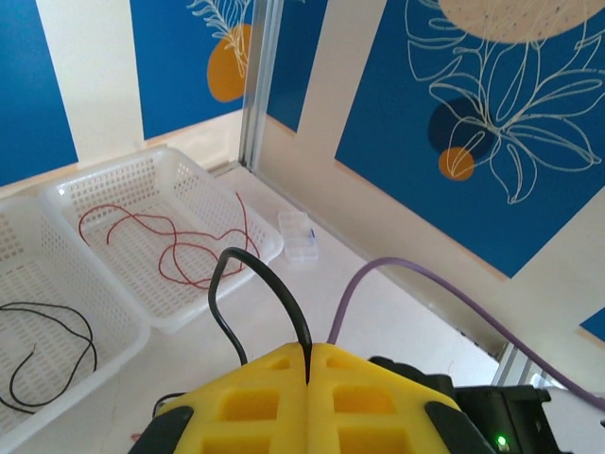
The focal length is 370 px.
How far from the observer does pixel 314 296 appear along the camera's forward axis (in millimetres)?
699

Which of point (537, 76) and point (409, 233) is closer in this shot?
point (537, 76)

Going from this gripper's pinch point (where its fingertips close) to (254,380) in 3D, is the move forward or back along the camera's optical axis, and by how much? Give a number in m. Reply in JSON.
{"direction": "back", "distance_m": 0.020}

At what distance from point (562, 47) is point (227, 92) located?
1.967ft

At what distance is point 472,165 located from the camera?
2.038 feet

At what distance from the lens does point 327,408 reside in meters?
0.063

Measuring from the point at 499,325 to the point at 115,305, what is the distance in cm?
66.5

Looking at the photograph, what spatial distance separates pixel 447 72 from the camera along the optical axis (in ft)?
1.914

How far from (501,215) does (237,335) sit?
19.11 inches

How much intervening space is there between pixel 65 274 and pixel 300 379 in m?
0.651

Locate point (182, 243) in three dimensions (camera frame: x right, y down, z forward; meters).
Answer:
(-0.229, 0.033, 0.708)

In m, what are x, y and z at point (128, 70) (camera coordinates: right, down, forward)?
(-0.287, -0.256, 0.605)

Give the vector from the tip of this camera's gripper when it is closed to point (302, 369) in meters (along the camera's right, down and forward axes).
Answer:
(-0.002, -0.005, -0.017)

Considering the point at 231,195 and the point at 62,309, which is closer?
the point at 62,309

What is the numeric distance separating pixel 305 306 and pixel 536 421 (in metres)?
0.431

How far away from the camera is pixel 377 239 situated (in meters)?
0.826

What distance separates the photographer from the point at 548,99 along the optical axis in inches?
20.18

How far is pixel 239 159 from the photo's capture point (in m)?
0.968

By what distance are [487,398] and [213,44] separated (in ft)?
2.313

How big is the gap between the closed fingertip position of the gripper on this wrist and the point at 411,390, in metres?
0.031

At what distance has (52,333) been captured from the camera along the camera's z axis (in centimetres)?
54.4

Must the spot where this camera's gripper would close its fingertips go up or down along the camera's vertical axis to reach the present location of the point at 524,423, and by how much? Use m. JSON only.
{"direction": "down", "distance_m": 0.117}

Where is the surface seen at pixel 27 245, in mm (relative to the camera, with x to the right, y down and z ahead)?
(-459, 32, 613)

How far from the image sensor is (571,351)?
2.127 ft

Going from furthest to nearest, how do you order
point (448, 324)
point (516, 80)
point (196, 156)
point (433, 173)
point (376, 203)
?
1. point (196, 156)
2. point (376, 203)
3. point (448, 324)
4. point (433, 173)
5. point (516, 80)

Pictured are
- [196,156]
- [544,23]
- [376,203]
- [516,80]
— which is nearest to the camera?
[544,23]

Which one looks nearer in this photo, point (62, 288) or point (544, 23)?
point (544, 23)
